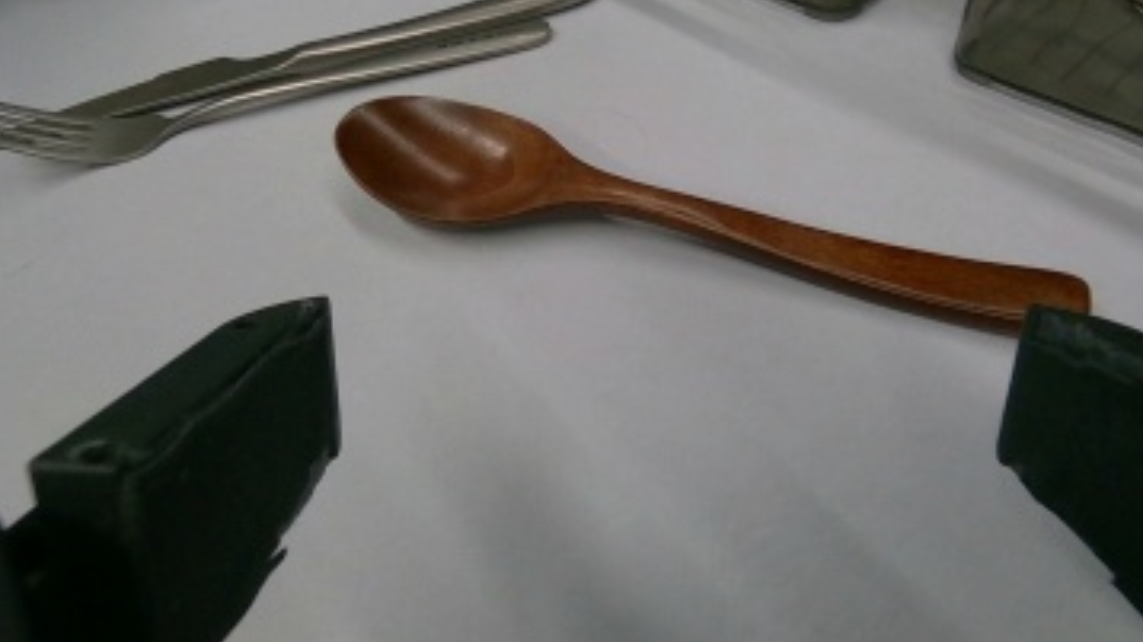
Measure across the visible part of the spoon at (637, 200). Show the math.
Real size ≈ 17.6 cm
Endpoints: (338, 141), (1086, 291)
Size in the image = √((1086 - 338)² + (291 - 141)²) = 763 px
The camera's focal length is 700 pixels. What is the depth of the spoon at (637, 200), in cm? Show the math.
Distance from the camera = focal length × real size / size in the image = 700 × 17.6 / 763 = 16.1 cm
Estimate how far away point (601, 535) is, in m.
0.12
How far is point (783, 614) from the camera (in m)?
0.11
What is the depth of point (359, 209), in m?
0.19
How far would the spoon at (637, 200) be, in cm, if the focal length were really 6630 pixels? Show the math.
Distance from the camera = focal length × real size / size in the image = 6630 × 17.6 / 763 = 152.9 cm
